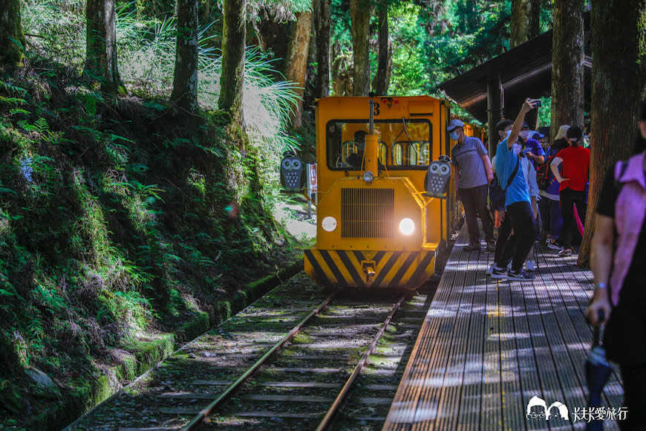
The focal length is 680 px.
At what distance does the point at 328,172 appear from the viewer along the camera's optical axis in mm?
10703

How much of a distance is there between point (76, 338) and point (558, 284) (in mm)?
5403

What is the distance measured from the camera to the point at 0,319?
19.3 feet

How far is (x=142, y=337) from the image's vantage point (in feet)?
24.7

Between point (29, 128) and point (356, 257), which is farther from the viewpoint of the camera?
point (356, 257)

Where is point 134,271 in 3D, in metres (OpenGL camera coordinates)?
(-2.35, -0.70, -8.46)

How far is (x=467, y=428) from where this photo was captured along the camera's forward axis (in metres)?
4.05

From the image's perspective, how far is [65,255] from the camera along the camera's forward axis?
24.1 feet

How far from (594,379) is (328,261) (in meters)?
6.90

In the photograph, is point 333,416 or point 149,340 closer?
point 333,416

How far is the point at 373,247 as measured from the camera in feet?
32.4

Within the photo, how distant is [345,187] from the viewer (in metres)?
9.84

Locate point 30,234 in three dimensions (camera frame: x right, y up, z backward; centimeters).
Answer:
(-304, -20, -704)

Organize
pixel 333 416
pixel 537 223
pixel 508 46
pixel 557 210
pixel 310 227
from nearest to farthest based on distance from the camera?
pixel 333 416 < pixel 537 223 < pixel 557 210 < pixel 310 227 < pixel 508 46

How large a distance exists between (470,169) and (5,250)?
22.8ft

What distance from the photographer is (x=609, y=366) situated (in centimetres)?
320

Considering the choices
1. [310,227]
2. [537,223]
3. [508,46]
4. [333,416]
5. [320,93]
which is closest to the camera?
[333,416]

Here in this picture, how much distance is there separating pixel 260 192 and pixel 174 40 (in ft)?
12.3

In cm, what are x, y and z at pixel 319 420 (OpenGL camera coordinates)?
(-3, -171, -564)

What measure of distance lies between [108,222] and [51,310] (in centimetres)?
204

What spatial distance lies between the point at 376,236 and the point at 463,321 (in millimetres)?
3423

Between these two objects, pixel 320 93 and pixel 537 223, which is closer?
pixel 537 223

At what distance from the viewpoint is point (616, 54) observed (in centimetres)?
838
